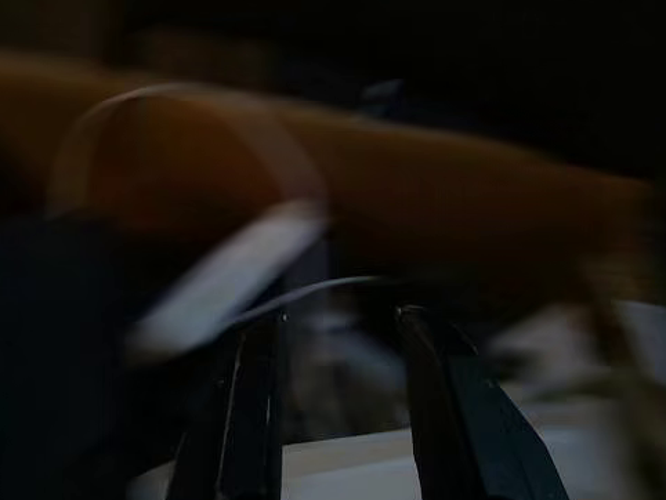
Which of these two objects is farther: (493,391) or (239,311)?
(239,311)

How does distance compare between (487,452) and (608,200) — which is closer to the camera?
(487,452)

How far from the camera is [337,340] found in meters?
0.28

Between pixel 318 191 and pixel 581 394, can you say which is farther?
pixel 318 191

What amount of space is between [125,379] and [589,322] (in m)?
0.23

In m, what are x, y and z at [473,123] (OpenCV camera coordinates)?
(0.079, -0.072, 0.324)

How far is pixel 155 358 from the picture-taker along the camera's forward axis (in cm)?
27.6

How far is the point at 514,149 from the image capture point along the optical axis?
30.6 centimetres

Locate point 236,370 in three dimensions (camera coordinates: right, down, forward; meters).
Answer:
(-0.014, 0.018, 0.084)

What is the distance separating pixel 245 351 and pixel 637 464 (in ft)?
0.62

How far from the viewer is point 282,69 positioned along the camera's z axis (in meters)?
0.35

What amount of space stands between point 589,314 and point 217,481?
0.848ft

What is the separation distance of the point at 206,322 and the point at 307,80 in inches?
6.32

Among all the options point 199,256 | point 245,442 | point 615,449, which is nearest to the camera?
point 245,442

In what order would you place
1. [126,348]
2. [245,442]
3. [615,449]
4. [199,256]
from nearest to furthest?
1. [245,442]
2. [615,449]
3. [126,348]
4. [199,256]

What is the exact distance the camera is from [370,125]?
1.017ft

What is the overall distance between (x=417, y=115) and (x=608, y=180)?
0.11 metres

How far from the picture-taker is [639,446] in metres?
0.22

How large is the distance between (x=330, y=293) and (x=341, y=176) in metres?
0.07

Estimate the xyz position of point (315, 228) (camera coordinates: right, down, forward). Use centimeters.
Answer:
(-1.1, -1.3, 34.3)

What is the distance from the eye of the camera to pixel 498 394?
0.261 ft

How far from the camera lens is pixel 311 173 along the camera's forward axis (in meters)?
0.33

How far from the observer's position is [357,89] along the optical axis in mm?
338
